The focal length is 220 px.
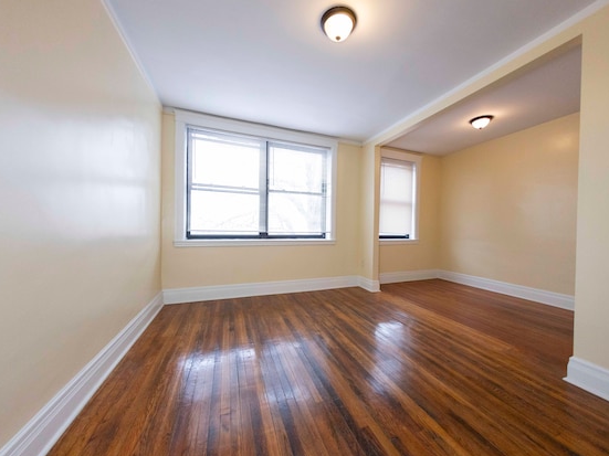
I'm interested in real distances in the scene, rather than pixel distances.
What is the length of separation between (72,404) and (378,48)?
3191 mm

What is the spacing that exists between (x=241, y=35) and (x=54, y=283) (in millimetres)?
2070

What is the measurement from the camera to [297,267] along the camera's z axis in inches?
145

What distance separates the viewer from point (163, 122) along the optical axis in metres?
3.01

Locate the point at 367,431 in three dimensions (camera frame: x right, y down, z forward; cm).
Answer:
(33, 106, 115)

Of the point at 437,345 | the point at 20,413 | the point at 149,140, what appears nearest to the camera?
the point at 20,413

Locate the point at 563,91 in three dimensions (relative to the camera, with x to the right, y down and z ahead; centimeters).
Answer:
(279, -147, 228)

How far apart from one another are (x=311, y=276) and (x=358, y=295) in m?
0.82

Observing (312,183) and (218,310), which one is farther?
(312,183)

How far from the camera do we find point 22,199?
0.99 metres

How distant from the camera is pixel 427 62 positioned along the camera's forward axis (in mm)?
1987

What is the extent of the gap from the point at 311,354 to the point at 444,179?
4.50 meters

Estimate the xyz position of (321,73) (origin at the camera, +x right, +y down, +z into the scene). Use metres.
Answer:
(0.18, -1.53, 2.20)

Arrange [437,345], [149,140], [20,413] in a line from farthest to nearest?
[149,140]
[437,345]
[20,413]

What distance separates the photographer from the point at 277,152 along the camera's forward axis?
3.61 m

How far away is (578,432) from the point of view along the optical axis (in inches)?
44.2

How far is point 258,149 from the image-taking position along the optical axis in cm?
349

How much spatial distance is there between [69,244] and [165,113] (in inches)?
95.3

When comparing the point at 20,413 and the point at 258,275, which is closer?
the point at 20,413

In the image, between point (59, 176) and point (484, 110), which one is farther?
point (484, 110)

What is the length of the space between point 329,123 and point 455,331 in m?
3.05

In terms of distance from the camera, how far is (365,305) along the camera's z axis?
119 inches

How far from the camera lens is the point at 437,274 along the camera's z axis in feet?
15.3
